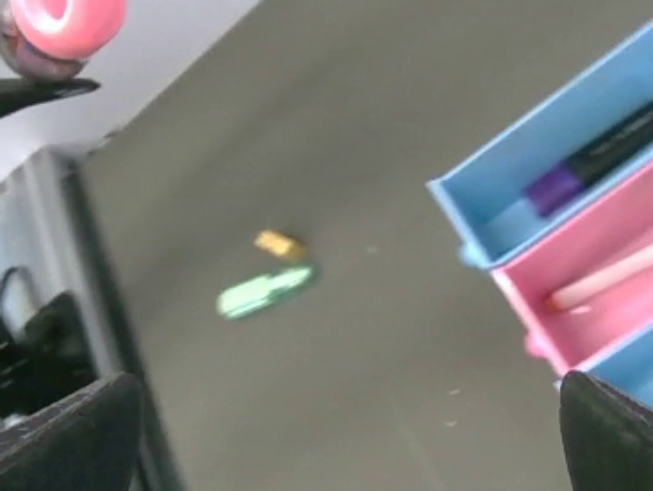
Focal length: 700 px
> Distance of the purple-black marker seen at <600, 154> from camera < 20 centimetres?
No
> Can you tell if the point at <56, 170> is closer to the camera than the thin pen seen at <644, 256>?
No
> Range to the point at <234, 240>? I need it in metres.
0.613
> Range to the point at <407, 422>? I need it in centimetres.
46.7
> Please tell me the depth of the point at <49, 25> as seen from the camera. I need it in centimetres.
29.5
